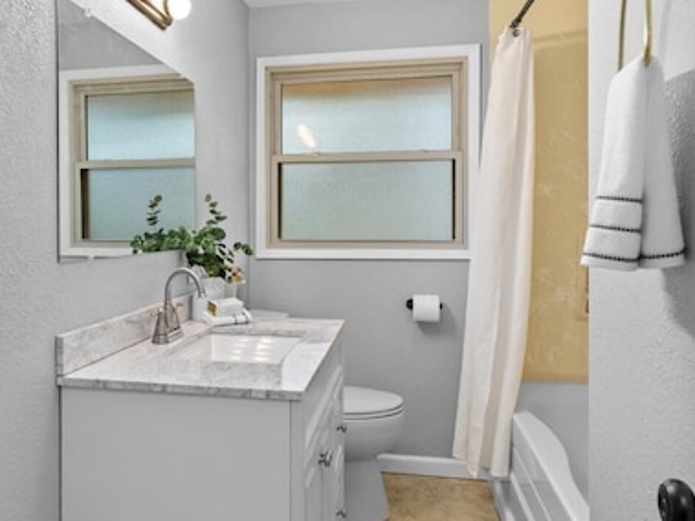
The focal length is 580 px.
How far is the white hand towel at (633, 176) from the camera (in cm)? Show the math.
Edge pixels: (633, 59), (633, 270)
Physical size ≈ 27.1 cm
Apparent size = 270 - 59 = 211 px
Depth = focal length × physical size / apparent size = 580 × 27.1 / 211 = 74.5 cm
